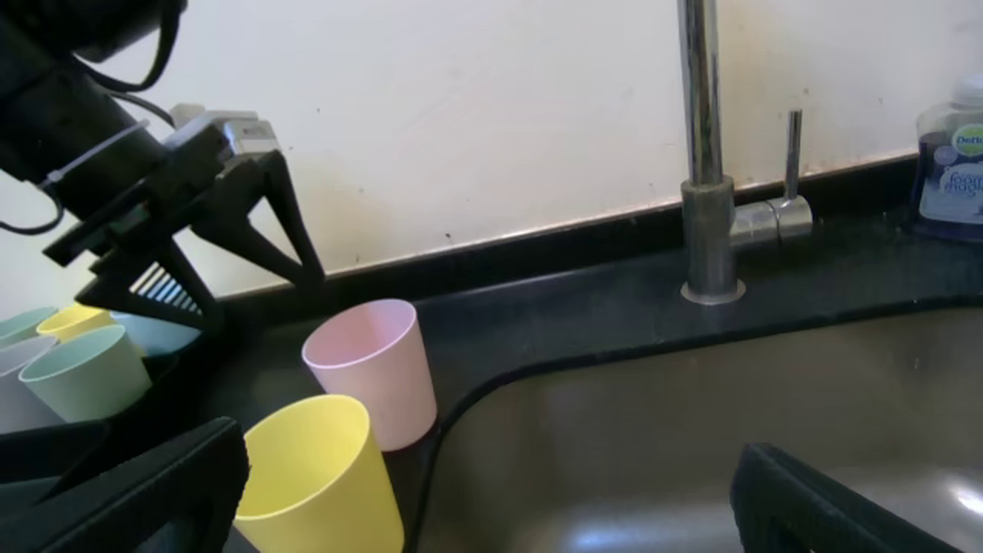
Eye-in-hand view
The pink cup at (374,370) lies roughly 8.4 inches from the fingertips.
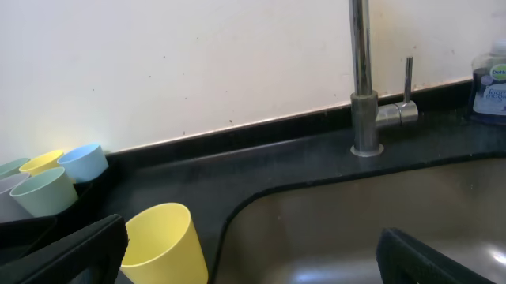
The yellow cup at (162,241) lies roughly 8.1 inches from the fingertips.
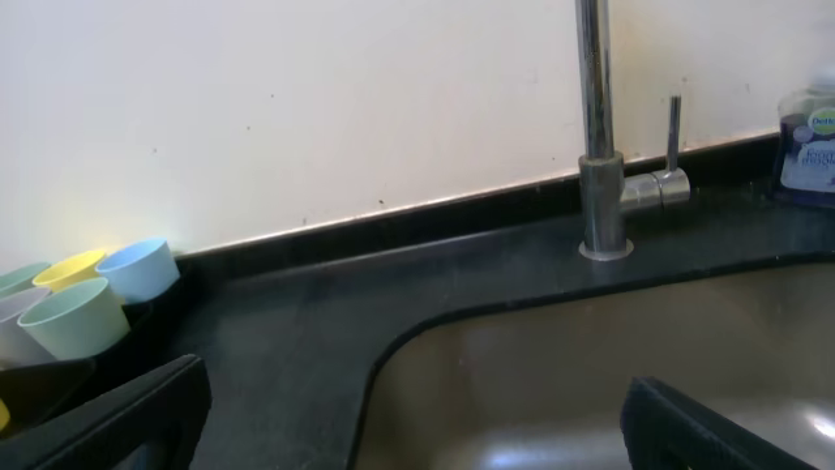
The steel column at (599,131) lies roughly 12.6 inches from the fingertips.
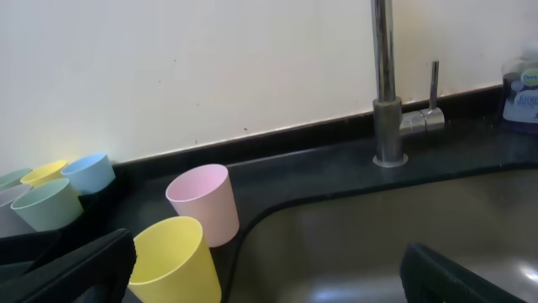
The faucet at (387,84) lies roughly 12.6 inches from the fingertips.
